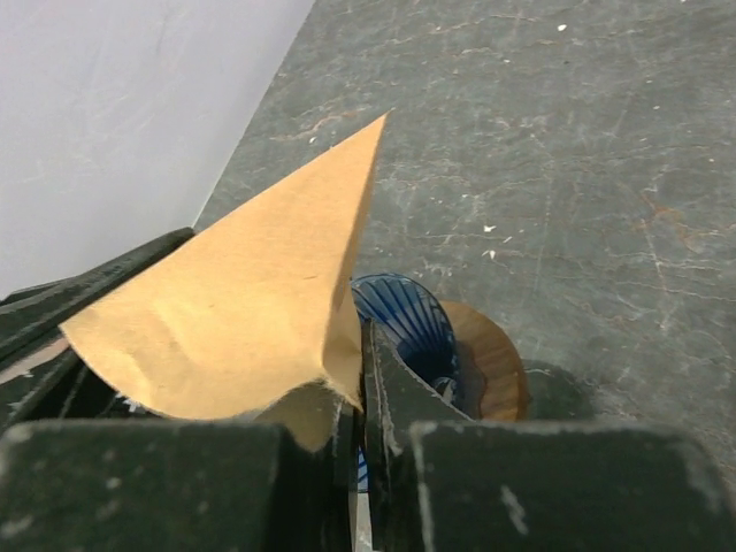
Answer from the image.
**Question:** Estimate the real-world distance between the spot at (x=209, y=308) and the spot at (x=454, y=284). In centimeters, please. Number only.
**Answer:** 34.1

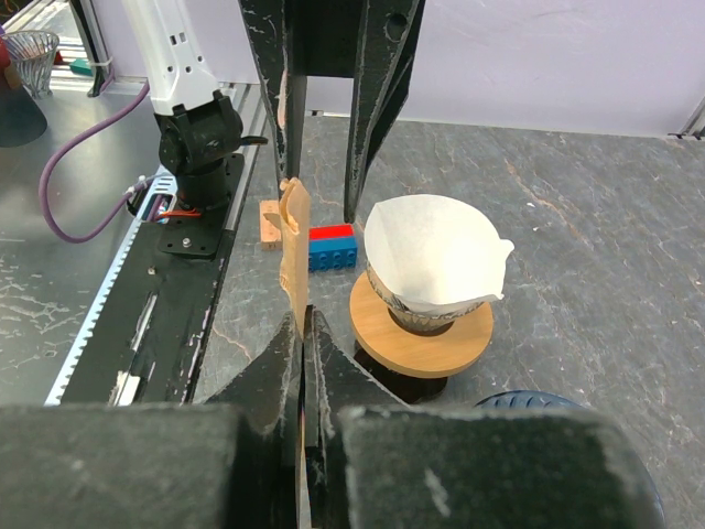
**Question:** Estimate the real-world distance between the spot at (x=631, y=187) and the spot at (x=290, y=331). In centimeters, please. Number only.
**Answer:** 71.8

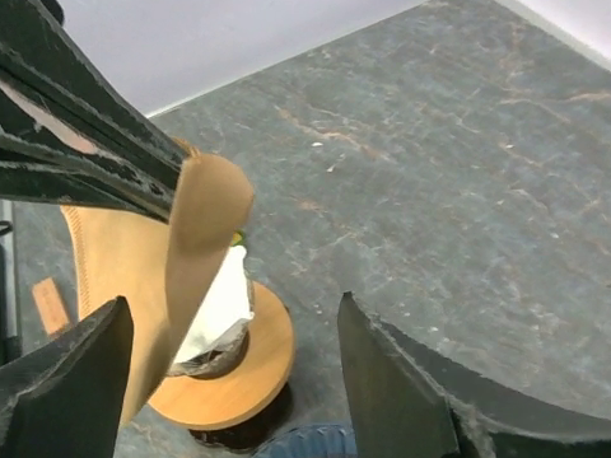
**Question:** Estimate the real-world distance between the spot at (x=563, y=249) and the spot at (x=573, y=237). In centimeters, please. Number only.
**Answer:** 1.8

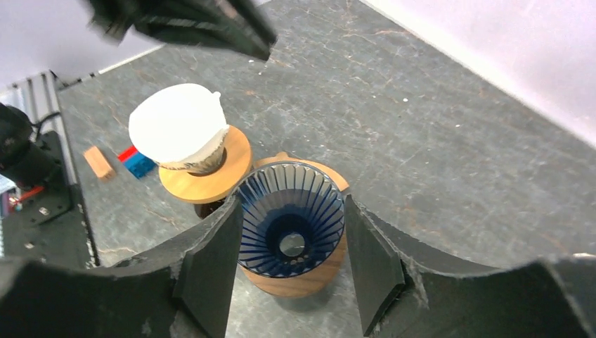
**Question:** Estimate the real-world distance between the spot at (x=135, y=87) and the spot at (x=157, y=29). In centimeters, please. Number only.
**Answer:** 52.0

